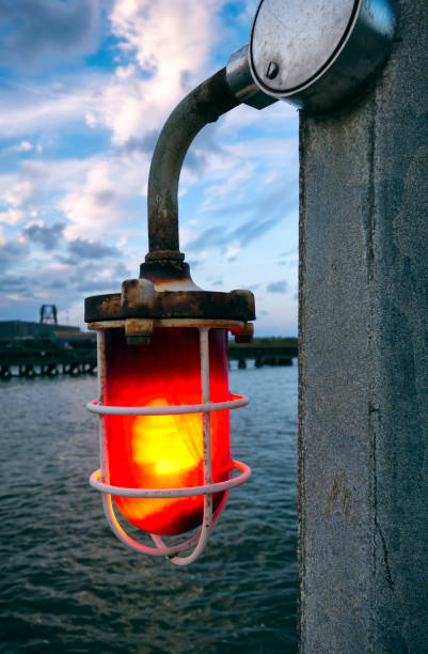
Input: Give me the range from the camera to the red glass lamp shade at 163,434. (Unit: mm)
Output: The camera is 515 mm from the red glass lamp shade at 163,434.
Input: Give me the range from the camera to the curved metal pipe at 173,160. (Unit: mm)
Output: The camera is 579 mm from the curved metal pipe at 173,160.
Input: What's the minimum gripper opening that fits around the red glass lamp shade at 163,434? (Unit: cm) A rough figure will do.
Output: It measures about 10 cm.
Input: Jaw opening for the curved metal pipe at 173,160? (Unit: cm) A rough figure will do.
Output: Somewhere near 3 cm.
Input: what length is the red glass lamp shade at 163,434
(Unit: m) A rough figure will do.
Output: Around 0.16 m long.
